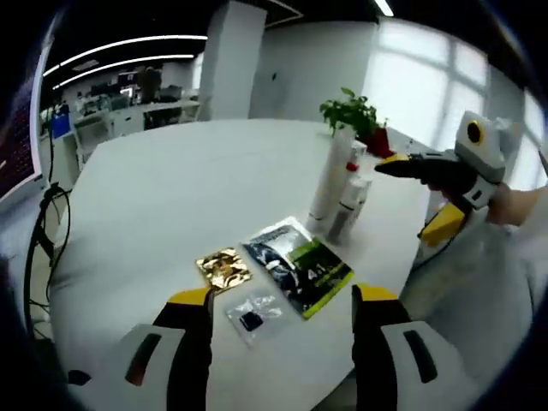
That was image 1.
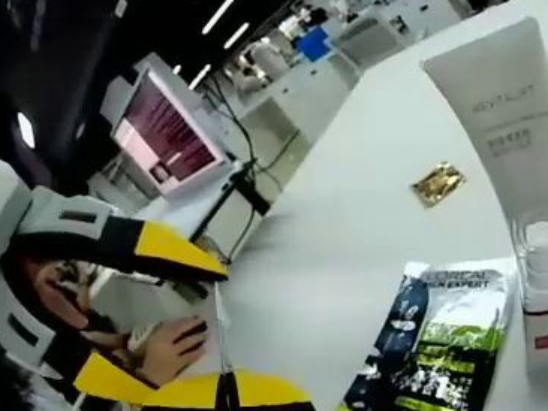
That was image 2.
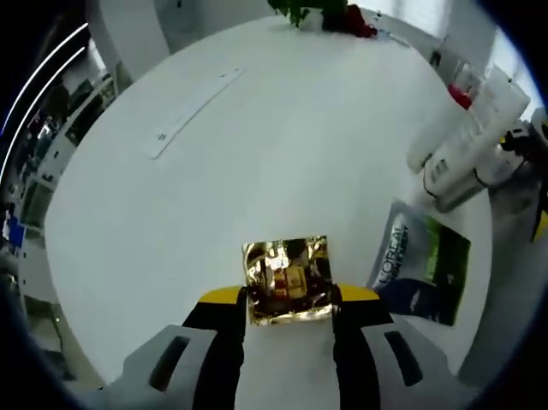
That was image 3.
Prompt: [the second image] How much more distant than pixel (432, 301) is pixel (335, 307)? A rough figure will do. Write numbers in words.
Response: nine centimetres

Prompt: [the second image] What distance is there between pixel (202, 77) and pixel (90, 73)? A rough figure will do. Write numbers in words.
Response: five hundred six centimetres

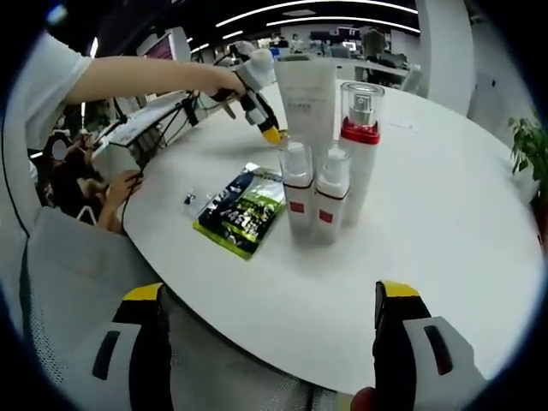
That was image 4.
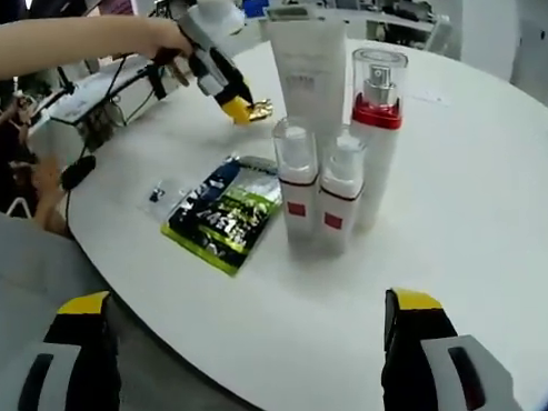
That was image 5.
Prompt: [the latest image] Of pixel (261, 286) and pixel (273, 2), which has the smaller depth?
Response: pixel (261, 286)

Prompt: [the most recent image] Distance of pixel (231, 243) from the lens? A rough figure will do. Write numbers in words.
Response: twenty-four centimetres

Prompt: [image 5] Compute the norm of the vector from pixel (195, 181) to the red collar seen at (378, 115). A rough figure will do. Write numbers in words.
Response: twenty-six centimetres

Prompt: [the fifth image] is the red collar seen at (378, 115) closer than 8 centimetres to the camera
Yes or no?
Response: no

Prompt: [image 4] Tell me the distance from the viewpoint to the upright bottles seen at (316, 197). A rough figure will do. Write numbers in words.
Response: seventeen centimetres

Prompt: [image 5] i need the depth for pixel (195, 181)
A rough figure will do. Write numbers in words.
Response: thirty-two centimetres

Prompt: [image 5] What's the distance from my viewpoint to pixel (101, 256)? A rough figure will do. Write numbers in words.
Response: twenty-five centimetres

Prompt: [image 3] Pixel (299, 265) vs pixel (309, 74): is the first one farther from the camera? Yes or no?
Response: no

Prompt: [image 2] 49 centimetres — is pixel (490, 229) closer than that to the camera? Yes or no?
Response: yes

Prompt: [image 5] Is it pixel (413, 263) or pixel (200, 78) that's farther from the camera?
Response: pixel (200, 78)

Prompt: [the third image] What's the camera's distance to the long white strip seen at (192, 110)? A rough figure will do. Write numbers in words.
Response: twenty-seven centimetres

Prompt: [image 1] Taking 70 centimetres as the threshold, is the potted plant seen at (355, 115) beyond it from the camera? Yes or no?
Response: yes

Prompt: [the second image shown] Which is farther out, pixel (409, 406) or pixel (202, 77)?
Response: pixel (202, 77)

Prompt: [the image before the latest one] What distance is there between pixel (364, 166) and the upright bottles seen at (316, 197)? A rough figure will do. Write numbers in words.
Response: six centimetres

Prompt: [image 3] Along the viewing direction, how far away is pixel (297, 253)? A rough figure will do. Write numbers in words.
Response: twelve centimetres

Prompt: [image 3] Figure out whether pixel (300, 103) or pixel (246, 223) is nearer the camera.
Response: pixel (246, 223)

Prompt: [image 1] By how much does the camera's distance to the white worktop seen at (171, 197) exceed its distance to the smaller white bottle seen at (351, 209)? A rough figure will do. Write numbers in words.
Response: eight centimetres

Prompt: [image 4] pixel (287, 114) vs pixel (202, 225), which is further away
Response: pixel (202, 225)

